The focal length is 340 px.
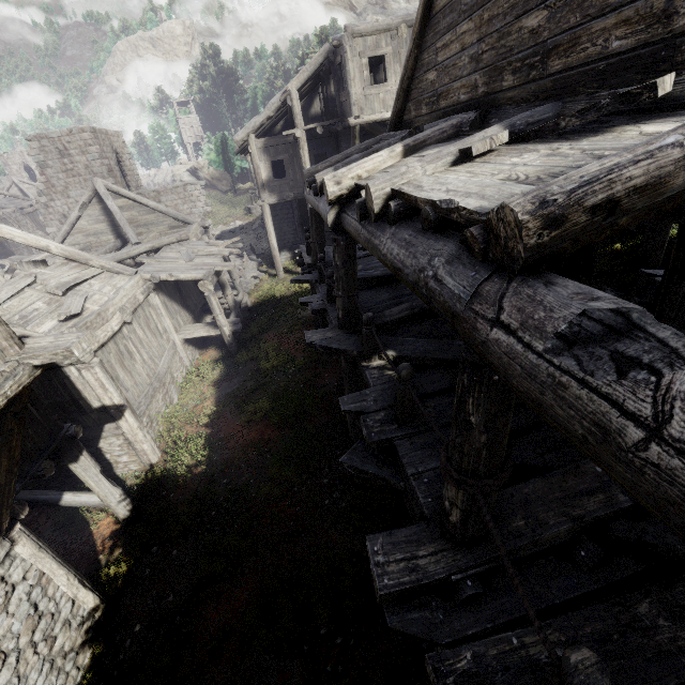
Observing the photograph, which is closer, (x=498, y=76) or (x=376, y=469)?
(x=376, y=469)

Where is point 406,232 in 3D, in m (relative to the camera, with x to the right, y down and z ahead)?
(0.61, -1.06, 3.30)

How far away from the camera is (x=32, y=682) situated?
5.31 metres

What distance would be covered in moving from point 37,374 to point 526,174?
5531 mm

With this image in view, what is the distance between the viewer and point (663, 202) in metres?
1.91

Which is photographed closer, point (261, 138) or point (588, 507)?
point (588, 507)

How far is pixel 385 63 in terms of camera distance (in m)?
13.7

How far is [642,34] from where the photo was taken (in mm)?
2943

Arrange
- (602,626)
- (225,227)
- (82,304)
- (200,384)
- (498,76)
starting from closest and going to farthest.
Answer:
(602,626)
(498,76)
(82,304)
(200,384)
(225,227)

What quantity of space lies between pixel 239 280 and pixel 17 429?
14598 millimetres

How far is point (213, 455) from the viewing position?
952 centimetres

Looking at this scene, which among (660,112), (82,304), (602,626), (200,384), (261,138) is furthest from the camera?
(261,138)

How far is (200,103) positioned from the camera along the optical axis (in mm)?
66000

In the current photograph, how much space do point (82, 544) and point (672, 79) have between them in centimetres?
1340

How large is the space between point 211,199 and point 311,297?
36762mm

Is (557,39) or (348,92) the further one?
(348,92)

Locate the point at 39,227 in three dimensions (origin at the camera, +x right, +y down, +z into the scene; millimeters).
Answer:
(-32973, -12503, 37219)

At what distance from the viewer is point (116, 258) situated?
594 inches

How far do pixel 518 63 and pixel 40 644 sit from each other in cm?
1116

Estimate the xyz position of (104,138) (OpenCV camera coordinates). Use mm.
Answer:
(-17796, -15236, 25594)

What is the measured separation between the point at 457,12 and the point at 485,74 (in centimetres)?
128

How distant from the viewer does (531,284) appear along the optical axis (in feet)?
6.02

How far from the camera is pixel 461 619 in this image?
8.68ft
